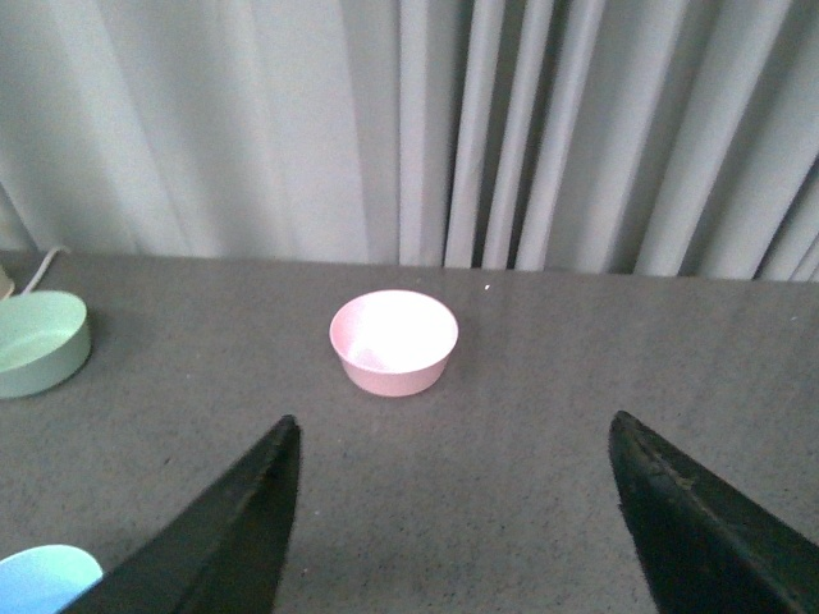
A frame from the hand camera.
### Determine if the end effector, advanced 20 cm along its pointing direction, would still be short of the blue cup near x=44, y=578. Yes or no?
no

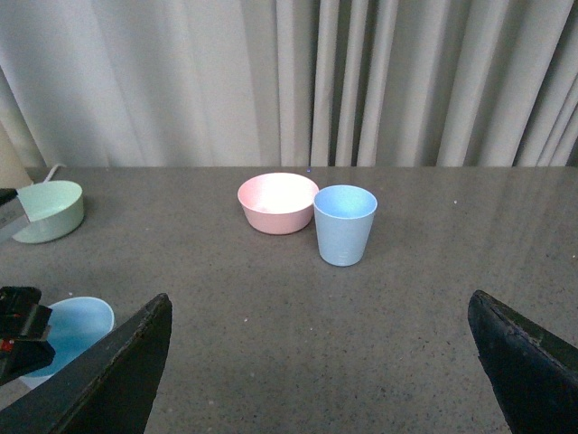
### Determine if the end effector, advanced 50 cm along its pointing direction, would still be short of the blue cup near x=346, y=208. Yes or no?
no

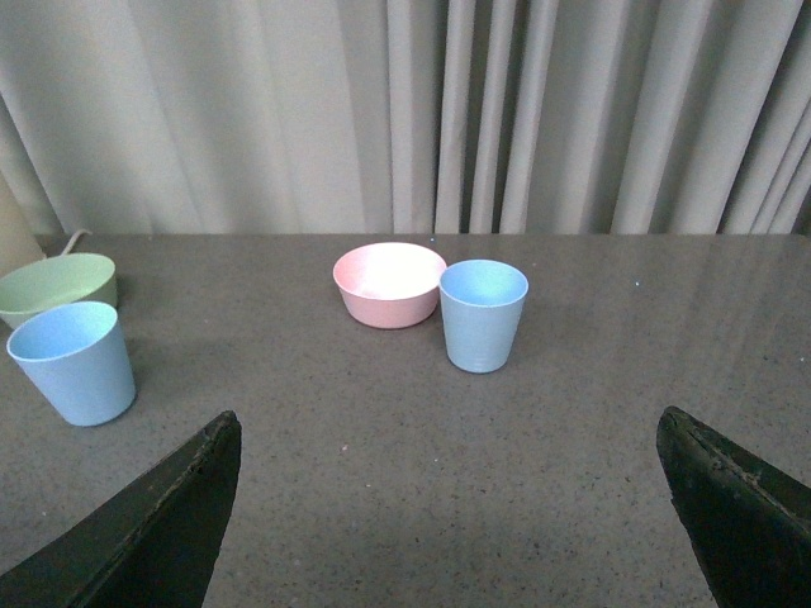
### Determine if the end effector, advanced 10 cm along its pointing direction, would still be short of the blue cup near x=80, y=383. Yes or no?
yes

